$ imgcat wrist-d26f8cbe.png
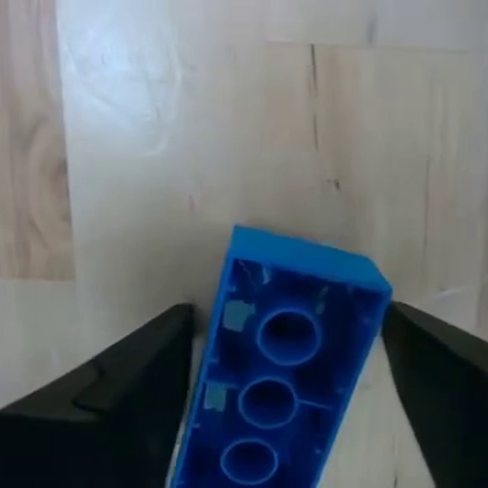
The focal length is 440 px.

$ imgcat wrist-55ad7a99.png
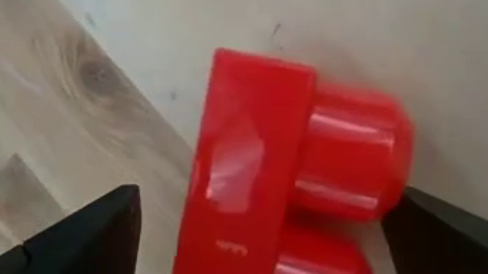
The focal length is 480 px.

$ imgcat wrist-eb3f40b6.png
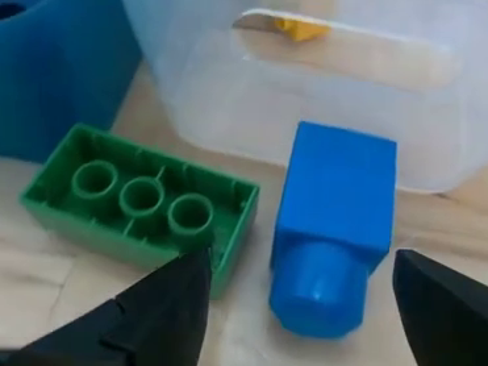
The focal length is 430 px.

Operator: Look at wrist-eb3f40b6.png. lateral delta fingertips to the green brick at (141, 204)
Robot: left 0.049 m
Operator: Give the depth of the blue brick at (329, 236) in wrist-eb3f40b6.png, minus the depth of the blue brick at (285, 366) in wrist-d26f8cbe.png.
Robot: 0.026 m
